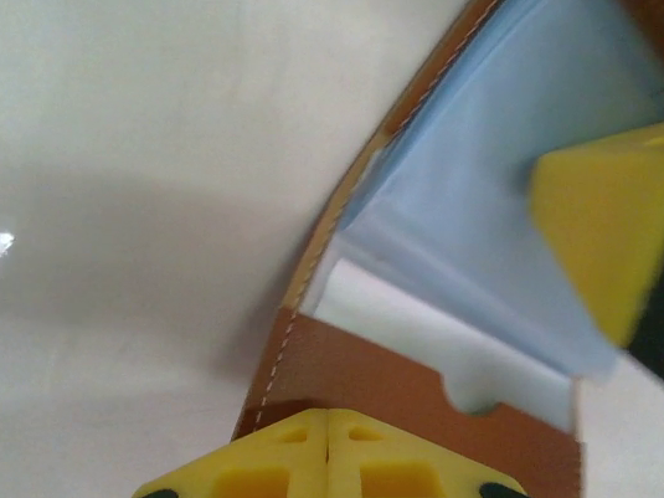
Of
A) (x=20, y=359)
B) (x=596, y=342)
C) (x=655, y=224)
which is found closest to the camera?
(x=655, y=224)

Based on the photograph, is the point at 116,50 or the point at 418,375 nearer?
the point at 116,50

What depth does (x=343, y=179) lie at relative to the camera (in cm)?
10.6

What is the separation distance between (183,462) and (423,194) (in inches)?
3.60

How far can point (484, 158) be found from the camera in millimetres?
107

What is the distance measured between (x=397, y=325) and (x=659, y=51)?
8.7 cm

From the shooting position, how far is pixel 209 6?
0.08 metres

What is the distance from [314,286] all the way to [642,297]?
5.9cm

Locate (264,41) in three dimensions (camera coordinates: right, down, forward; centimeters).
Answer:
(-1.2, -3.8, 9.0)

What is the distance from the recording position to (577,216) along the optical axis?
8.8 centimetres

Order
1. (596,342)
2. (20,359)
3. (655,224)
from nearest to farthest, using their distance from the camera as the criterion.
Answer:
(655,224)
(20,359)
(596,342)

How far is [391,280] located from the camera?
11.2 centimetres

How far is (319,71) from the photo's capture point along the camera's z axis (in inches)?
3.74

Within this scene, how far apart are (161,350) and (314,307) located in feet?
0.12

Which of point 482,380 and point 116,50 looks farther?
point 482,380

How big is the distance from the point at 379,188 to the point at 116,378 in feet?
0.24

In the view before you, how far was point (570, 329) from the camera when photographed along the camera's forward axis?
132mm

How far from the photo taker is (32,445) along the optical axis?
0.359 feet

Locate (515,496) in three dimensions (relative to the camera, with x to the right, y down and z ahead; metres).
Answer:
(0.023, 0.031, 0.061)

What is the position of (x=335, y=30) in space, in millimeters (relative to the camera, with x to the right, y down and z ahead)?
(1, -42, 93)

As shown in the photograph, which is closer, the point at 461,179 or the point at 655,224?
the point at 655,224

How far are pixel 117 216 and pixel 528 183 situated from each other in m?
0.09

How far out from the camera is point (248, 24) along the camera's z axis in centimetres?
8.8
